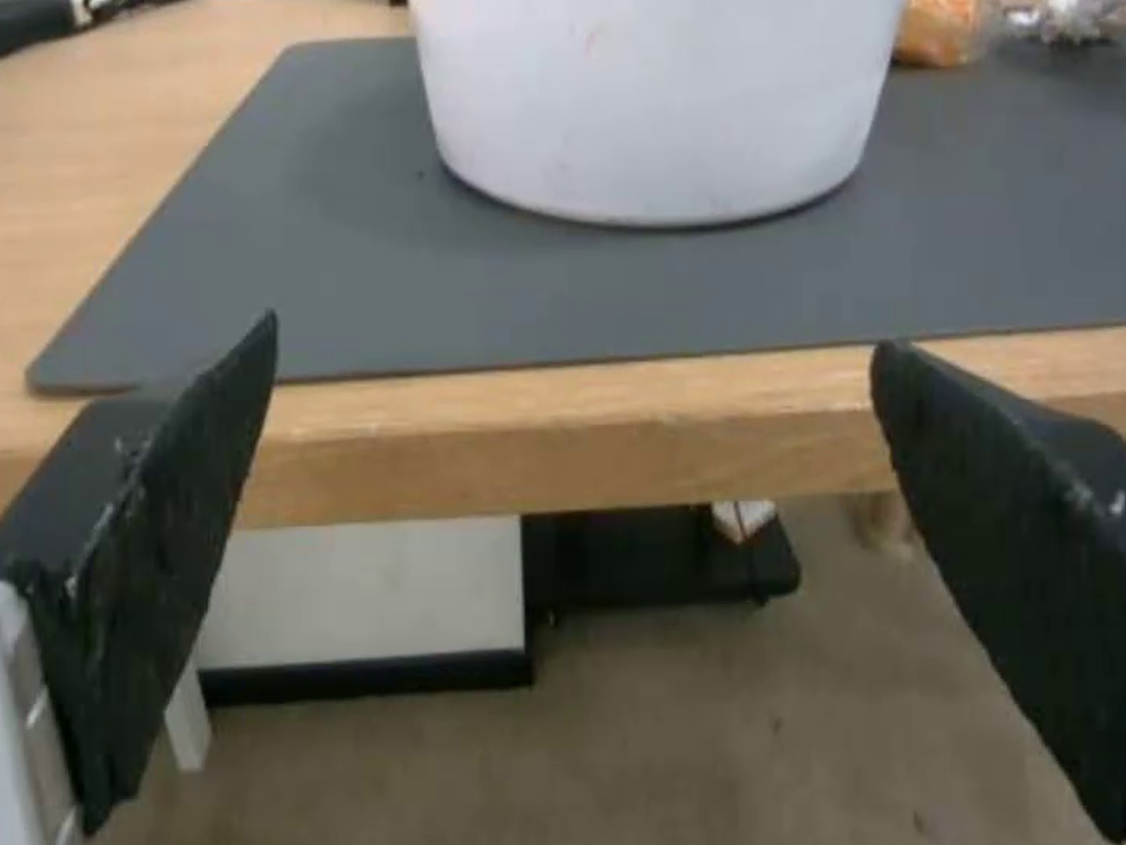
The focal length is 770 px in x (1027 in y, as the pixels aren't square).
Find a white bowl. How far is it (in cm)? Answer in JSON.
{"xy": [657, 26], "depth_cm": 26.2}
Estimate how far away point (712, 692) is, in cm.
114.5
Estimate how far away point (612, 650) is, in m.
1.208
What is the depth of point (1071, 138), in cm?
37.3
